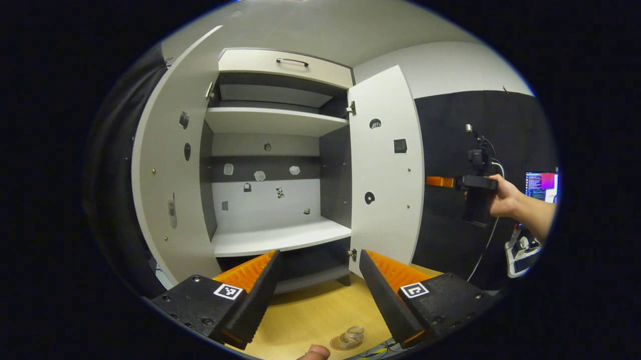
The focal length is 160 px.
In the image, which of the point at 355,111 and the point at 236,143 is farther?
the point at 236,143

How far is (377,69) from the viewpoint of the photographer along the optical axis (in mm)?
1531

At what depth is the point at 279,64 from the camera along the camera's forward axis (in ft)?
1.22

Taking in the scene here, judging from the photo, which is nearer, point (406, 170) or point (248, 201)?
point (406, 170)

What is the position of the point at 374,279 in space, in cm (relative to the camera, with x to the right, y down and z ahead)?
(4.1, 8.3, 9.5)

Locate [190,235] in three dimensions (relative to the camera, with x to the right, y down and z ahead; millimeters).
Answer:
(-229, 105, 198)

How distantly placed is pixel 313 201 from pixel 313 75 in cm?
60.9

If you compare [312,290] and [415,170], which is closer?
[415,170]

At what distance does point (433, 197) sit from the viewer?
906mm

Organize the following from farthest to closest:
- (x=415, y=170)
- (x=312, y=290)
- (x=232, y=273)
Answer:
(x=312, y=290) > (x=415, y=170) > (x=232, y=273)

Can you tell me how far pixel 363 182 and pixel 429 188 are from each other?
756 millimetres

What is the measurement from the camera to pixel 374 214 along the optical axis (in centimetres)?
43.2

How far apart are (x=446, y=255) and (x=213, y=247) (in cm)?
153.4

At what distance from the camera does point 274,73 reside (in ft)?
1.25

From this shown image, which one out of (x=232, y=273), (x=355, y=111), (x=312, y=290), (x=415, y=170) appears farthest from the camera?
(x=312, y=290)

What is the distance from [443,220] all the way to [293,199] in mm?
1080

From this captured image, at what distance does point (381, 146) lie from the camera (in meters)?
0.40

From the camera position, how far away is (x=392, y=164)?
37.5 cm

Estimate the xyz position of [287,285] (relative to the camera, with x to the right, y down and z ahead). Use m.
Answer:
(-0.114, 0.411, 0.449)

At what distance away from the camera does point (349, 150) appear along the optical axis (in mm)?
541

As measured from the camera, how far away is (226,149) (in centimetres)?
56.3

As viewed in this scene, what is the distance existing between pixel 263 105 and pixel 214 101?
0.879 ft

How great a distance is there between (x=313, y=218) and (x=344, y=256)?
0.25 m
